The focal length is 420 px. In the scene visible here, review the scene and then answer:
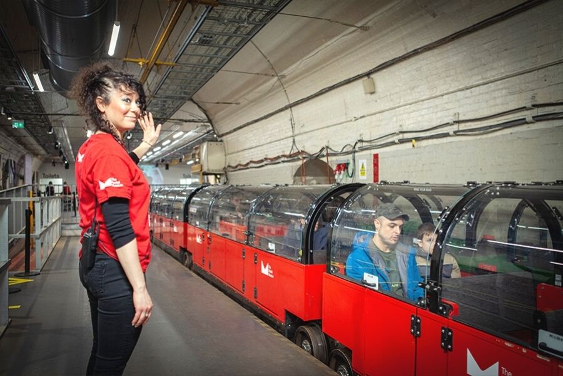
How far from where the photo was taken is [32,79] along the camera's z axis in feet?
33.9

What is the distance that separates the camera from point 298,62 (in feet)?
28.3

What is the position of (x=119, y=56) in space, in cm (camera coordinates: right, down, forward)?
(-428, -346, 1100)

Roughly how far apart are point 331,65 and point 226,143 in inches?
284

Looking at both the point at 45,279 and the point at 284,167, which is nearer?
the point at 45,279

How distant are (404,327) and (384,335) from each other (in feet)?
0.78

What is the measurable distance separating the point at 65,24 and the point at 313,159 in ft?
17.7

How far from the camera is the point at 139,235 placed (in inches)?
69.5

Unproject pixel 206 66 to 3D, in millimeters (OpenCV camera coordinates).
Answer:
(-1456, -2351, 8055)

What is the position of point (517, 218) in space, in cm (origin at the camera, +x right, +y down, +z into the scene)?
(167, 22, 296)

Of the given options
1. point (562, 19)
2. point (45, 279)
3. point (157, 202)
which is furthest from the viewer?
point (157, 202)

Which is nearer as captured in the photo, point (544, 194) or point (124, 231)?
point (124, 231)

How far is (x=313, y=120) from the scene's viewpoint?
906 cm

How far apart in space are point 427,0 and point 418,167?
228 cm

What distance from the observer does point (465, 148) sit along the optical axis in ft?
17.9

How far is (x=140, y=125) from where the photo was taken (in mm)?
2221

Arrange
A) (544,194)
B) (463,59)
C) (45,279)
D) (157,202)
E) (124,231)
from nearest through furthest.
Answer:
(124,231) → (544,194) → (463,59) → (45,279) → (157,202)

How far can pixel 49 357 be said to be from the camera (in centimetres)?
373

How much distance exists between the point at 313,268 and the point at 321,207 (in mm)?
634

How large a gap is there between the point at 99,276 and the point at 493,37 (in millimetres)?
5136

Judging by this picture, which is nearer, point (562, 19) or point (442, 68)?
point (562, 19)

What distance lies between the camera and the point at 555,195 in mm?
2535

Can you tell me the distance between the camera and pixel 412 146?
20.9ft
